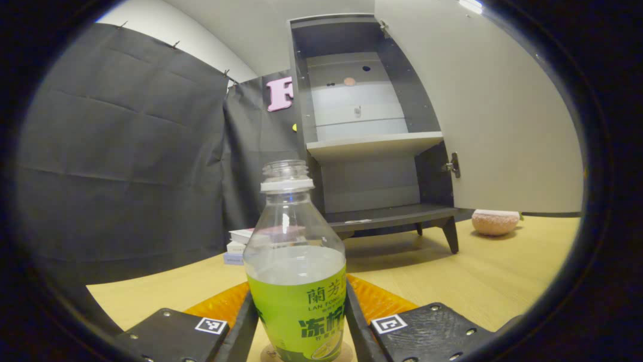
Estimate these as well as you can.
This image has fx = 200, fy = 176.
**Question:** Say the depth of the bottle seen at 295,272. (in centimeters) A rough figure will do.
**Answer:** Somewhere near 9 cm.

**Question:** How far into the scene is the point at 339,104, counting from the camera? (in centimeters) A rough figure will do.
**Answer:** Approximately 71 cm.

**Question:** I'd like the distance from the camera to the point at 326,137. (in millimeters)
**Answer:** Roughly 696 mm.

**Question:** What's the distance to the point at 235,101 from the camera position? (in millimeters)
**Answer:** About 1160 mm from the camera.

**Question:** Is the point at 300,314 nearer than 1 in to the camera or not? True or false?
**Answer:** false

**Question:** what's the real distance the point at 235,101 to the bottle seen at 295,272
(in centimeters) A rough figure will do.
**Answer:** Somewhere around 141 cm.

